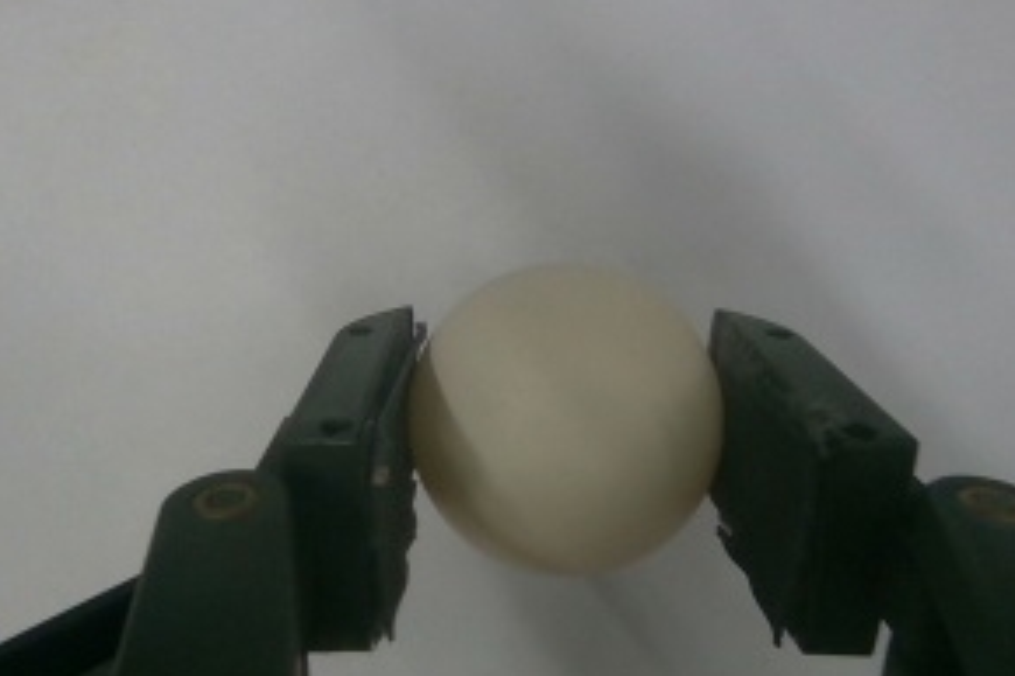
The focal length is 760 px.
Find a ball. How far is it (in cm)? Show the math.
Position in the image: (565, 415)
Opposite edges: (411, 418), (722, 418)
Size in the image = 722 − 411 = 311 px
Real size ≈ 3.2 cm
Distance = focal length × real size / size in the image = 760 × 3.2 / 311 = 7.8 cm
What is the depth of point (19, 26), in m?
0.169
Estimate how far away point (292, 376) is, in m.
0.158
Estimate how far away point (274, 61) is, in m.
0.169
